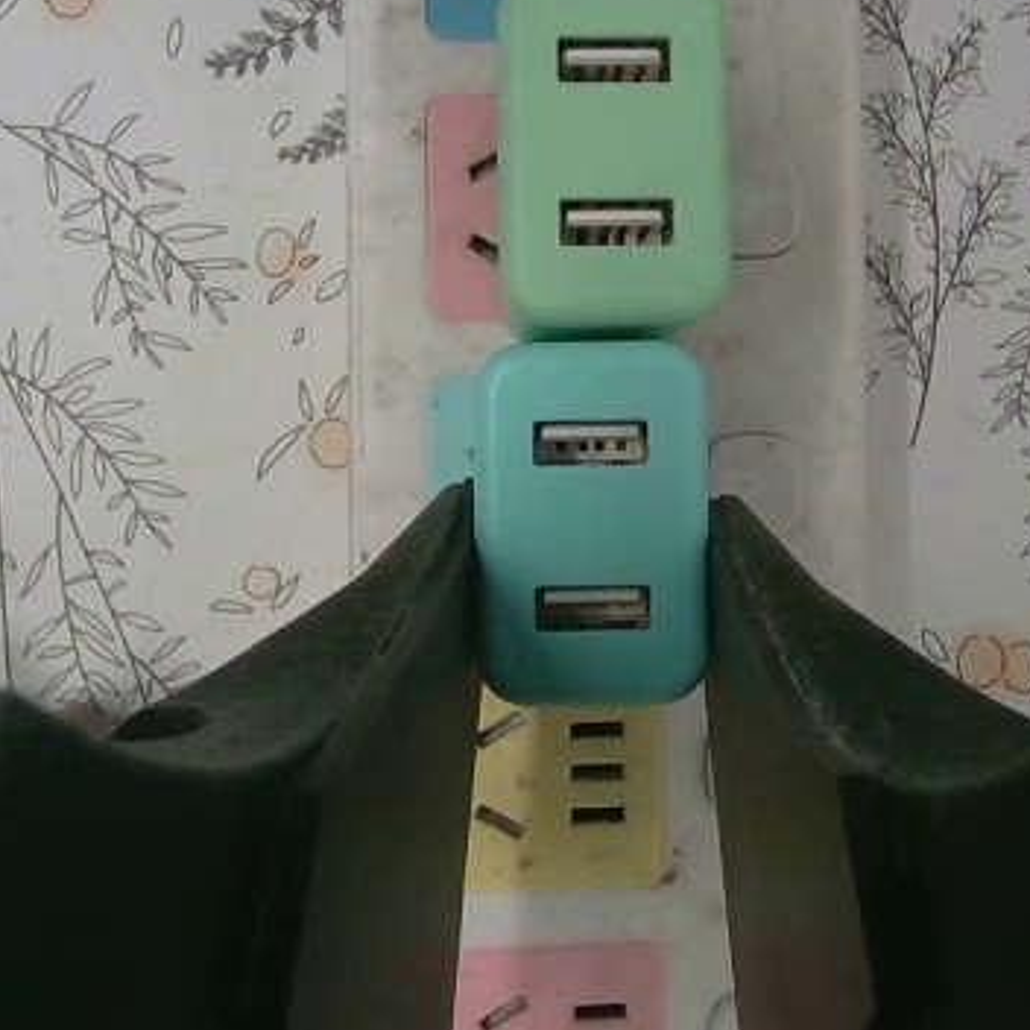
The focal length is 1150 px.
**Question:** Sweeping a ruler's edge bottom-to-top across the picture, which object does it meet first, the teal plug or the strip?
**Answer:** the teal plug

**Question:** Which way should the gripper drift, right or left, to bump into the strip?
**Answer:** right

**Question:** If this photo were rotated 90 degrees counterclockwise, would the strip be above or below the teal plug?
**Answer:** above

